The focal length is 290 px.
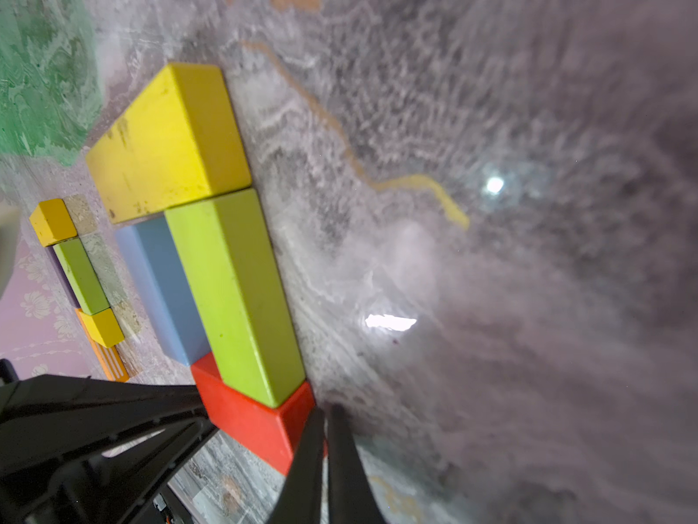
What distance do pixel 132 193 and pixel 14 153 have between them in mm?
335

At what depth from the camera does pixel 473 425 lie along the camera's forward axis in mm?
68

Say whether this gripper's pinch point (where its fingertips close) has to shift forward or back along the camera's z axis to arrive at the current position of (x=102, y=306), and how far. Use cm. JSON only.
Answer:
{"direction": "forward", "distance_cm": 14.1}

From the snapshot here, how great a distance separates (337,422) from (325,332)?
2.6 centimetres

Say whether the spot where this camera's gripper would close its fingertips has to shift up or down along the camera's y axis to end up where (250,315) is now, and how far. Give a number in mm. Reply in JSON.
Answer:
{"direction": "up", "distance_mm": 35}

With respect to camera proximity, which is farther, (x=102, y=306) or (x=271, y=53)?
(x=102, y=306)

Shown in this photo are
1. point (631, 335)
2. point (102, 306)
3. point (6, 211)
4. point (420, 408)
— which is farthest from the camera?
point (102, 306)

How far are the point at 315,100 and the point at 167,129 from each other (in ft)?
0.132

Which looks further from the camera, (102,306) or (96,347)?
(96,347)

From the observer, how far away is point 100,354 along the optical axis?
283 mm

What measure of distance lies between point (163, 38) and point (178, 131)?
0.122ft

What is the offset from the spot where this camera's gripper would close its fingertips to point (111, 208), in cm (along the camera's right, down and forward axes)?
(-9.2, -7.0, 1.9)

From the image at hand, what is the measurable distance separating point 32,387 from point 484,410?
6.49 inches

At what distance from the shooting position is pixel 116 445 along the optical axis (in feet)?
0.354

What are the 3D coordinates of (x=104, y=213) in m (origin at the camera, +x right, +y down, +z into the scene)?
(-0.152, -0.028, 0.168)

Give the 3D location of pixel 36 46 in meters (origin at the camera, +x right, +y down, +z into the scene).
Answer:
(-0.168, -0.108, 0.140)

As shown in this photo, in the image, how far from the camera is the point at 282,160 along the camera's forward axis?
0.072 meters

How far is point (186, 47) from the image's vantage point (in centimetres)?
7.7

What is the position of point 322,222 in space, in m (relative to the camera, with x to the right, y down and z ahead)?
(-0.007, -0.009, 0.071)

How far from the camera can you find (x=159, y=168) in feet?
0.260

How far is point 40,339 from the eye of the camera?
533 mm

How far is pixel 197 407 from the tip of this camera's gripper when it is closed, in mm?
72

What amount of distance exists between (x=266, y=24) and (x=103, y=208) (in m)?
0.169

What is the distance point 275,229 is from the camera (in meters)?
0.082

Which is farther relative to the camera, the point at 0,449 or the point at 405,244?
the point at 0,449

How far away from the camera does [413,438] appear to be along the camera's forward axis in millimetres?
80

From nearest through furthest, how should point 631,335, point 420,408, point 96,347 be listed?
point 631,335 → point 420,408 → point 96,347
